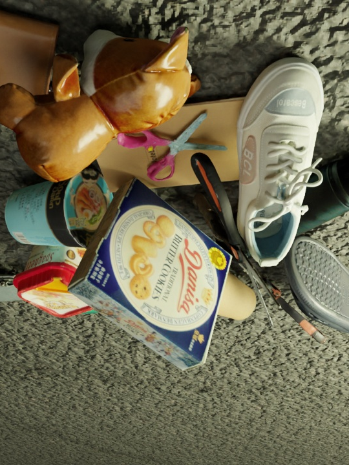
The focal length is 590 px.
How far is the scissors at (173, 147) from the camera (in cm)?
70.6
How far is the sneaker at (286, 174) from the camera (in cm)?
65.2
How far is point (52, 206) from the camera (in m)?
0.747
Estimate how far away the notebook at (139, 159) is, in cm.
72.3
